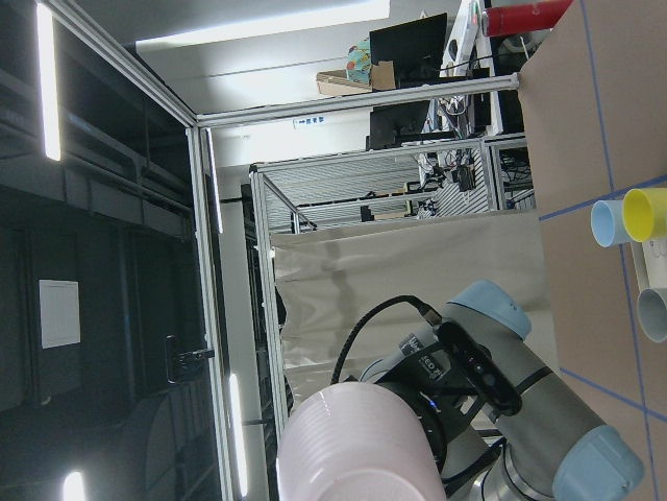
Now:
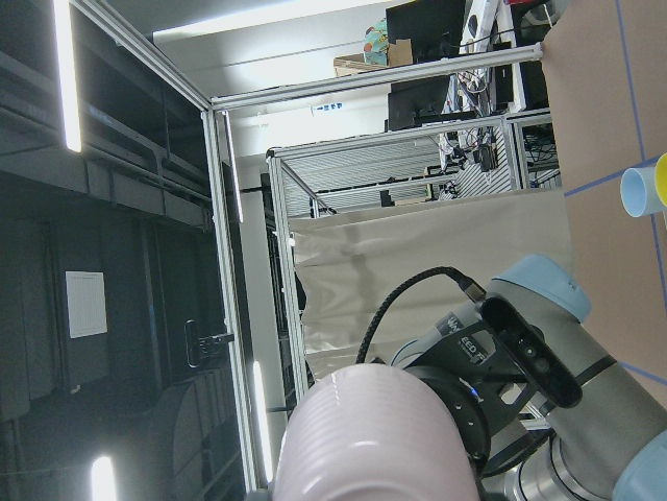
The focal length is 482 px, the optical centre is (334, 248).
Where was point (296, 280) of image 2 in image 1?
[276, 294]
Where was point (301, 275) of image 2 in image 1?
[282, 289]
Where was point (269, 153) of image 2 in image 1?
[252, 168]
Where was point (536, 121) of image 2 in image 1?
[512, 145]
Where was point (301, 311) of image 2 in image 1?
[281, 326]
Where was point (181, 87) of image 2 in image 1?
[168, 105]
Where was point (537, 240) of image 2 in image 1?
[512, 260]
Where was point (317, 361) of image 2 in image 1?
[296, 376]
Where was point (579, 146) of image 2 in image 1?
[553, 174]
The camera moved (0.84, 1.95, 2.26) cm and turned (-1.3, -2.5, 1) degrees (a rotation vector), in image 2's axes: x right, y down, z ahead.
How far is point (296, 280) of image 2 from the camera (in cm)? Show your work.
Same point in image 1: (276, 294)
Lens distortion: small
With the camera's turn undone = (276, 294) rotated by (1.3, 2.5, -1) degrees = (298, 284)
Shift in y = 284 - 280 = 4 px, too small to triangulate
Depth by eye ~ 194.5 cm
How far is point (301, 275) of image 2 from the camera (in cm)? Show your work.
Same point in image 1: (282, 289)
Lens distortion: small
With the camera's turn undone = (282, 289) rotated by (1.3, 2.5, -1) degrees = (304, 279)
Shift in y = 279 - 275 = 4 px, too small to triangulate
Depth by eye ~ 189.4 cm
